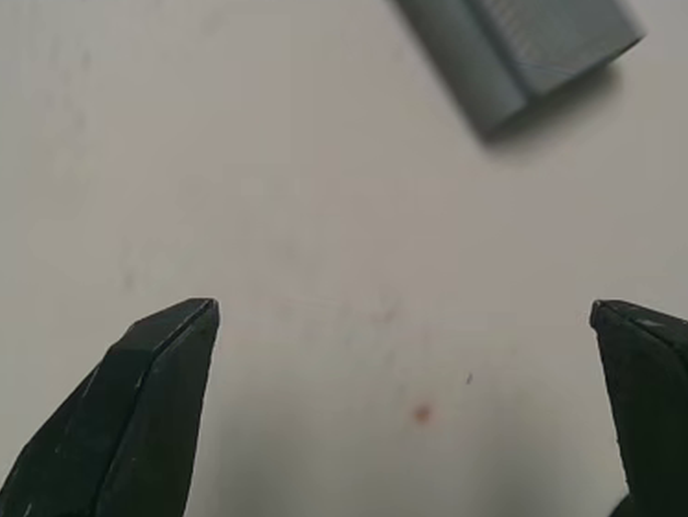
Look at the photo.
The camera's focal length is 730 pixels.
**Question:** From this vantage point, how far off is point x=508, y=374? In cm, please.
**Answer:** 21.2 centimeters or so.

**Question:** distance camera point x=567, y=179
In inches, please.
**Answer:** Point x=567, y=179 sits about 9.0 inches away.

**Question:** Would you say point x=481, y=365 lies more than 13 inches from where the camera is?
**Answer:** No.

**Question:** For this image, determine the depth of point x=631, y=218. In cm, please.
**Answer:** I'd say 23.3 centimeters.

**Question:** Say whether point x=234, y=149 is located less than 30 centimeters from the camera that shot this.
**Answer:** Yes.

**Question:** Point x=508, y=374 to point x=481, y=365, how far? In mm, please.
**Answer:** Looks like 9 millimeters.

